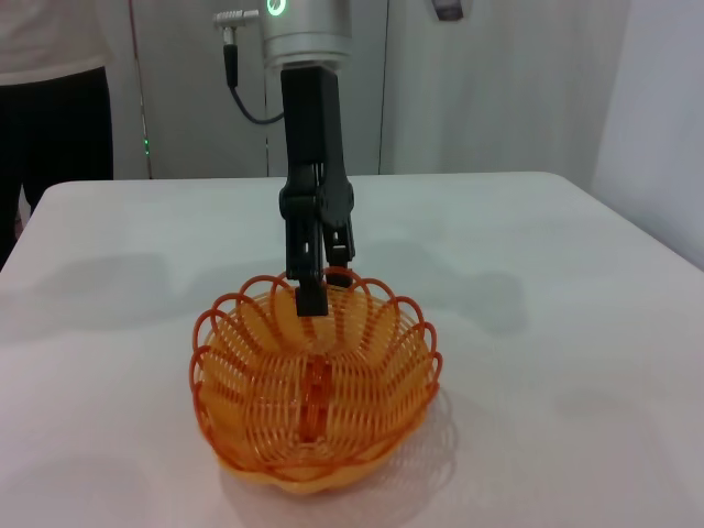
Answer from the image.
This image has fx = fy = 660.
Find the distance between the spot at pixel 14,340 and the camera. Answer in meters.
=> 0.444
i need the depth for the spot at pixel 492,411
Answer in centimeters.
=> 41.0
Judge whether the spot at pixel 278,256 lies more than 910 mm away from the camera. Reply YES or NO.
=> NO
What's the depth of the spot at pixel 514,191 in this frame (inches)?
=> 29.4
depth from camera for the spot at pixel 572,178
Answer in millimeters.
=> 834
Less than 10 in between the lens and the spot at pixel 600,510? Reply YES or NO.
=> NO
